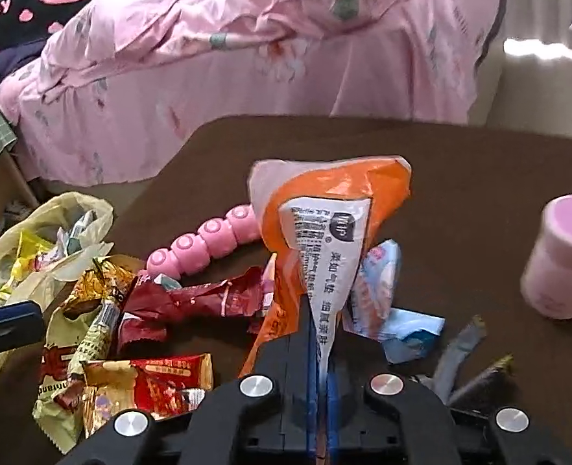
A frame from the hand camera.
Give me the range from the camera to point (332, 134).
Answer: Approximately 44 centimeters.
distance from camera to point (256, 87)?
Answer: Approximately 61 centimeters.
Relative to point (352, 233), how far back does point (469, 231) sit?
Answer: Approximately 18 centimeters.
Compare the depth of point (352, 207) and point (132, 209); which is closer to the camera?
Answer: Point (352, 207).
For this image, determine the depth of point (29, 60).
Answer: Approximately 152 centimeters.
